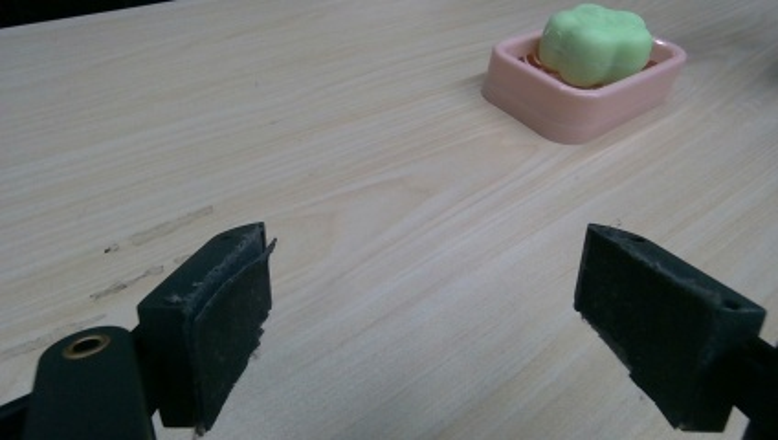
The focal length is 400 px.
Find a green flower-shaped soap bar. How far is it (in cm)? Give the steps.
Pixel: (595, 41)
Endpoints: (543, 36), (647, 58)
Size in pixels = sqrt((647 - 543)^2 + (58 - 36)^2) = 106 px
Actual size ≈ 6.5 cm
Distance from the camera = focal length * actual size / size in pixels = 400 * 6.5 / 106 = 24.5 cm
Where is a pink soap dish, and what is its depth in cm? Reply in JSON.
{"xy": [571, 114], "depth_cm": 23.8}
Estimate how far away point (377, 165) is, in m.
0.231
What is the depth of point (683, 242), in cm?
19.7
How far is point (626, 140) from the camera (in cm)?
25.4
